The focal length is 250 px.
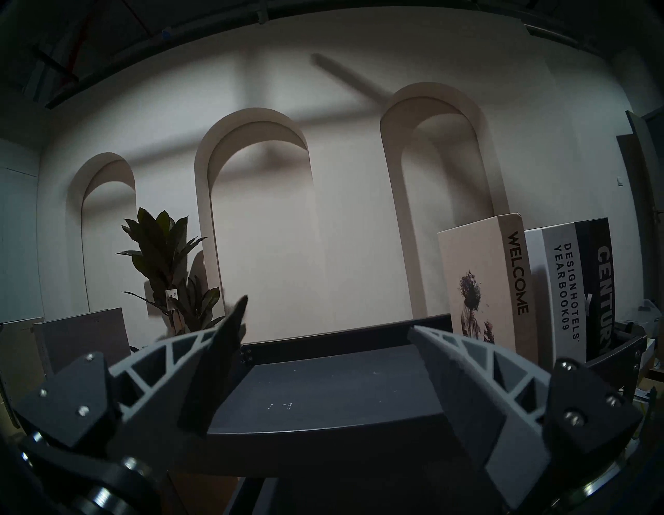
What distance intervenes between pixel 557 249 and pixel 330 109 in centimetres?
173.3

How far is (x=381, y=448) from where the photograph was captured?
0.231 m

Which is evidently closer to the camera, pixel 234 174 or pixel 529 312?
pixel 529 312

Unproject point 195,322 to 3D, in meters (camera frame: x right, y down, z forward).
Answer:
(-0.834, 0.396, 1.526)

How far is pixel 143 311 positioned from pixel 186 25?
235.9cm

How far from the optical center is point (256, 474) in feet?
0.784

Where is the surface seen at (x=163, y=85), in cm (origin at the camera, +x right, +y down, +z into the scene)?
(-128.3, -135.0, 167.8)

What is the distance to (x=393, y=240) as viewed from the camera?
159.4 centimetres

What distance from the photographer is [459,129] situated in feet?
5.882

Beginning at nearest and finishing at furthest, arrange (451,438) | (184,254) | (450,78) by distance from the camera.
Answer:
(451,438) < (184,254) < (450,78)

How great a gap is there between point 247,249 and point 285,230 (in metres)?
0.312

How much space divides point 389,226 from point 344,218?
294 mm

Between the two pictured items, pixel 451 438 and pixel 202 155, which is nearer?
pixel 451 438

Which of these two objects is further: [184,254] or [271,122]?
[271,122]

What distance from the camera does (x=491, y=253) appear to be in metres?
0.261

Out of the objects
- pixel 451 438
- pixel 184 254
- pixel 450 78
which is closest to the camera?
pixel 451 438

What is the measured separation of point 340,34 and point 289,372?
7.293 ft

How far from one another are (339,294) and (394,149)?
1134 mm

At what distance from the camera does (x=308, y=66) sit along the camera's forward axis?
164.8cm

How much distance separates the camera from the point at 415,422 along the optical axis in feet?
0.751

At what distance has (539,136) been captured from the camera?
157.5 centimetres

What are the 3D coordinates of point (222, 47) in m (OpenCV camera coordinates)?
(-0.817, -1.625, 1.672)

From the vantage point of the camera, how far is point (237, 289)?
1.823 m
